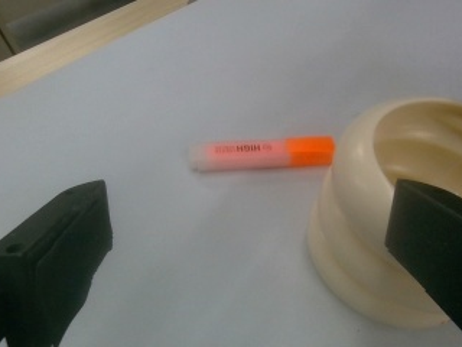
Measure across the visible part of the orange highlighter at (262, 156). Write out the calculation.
Actual size: about 2.4 cm
Endpoints: (262, 140), (263, 169)
Size in pixels = sqrt((263 - 262)^2 + (169 - 140)^2) = 29 px
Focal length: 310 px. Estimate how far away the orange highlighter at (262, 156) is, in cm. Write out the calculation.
Depth = focal length * actual size / size in pixels = 310 * 2.4 / 29 = 25.7 cm
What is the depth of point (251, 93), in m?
0.32
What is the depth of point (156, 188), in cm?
24.9
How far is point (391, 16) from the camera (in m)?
0.40
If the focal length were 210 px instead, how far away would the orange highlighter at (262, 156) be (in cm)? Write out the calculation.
Depth = focal length * actual size / size in pixels = 210 * 2.4 / 29 = 17.4 cm
